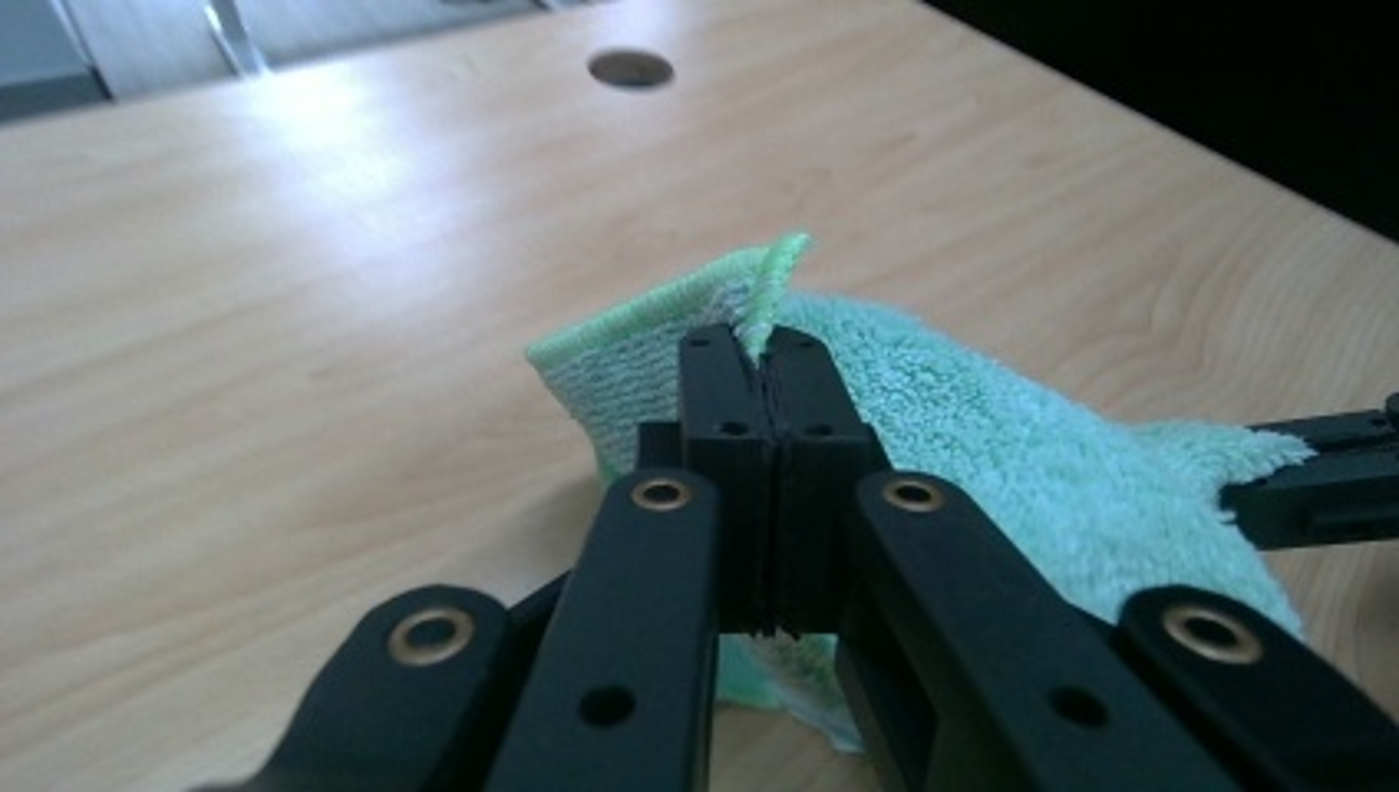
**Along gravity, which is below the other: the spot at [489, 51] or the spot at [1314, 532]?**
Of the spot at [489, 51] and the spot at [1314, 532], the spot at [489, 51] is lower.

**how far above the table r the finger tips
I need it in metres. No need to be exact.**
The tool tip's height over the table is 0.11 m.

